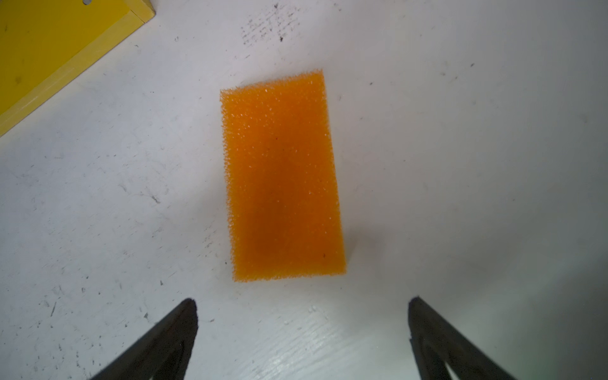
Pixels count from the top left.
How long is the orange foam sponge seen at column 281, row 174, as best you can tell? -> Approx. 11.3 cm
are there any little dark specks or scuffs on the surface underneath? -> yes, there are small dark specks and scuffs on it.
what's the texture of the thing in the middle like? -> porous and foamy
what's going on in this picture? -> an orange rectangular sponge sits on a pale surface, with two dark gripper tips at the bottom and part of a yellow object in the top left corner.
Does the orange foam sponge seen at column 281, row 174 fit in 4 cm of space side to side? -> No
